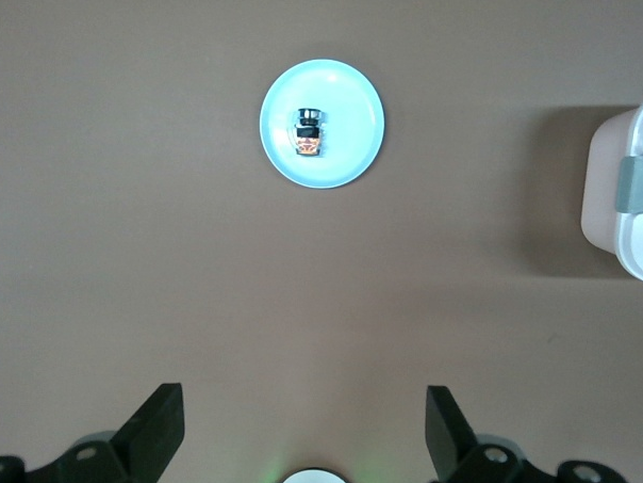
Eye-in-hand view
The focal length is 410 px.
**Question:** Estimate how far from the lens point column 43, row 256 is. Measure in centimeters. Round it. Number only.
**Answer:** 71

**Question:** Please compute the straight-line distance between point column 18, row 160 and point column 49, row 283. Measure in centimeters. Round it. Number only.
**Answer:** 21

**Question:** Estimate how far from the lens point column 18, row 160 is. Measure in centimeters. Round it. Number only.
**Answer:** 69

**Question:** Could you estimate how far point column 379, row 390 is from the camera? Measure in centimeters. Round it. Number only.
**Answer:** 70

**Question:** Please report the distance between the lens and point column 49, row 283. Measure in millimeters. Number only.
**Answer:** 719

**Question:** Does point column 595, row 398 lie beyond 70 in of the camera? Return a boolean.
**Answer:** false

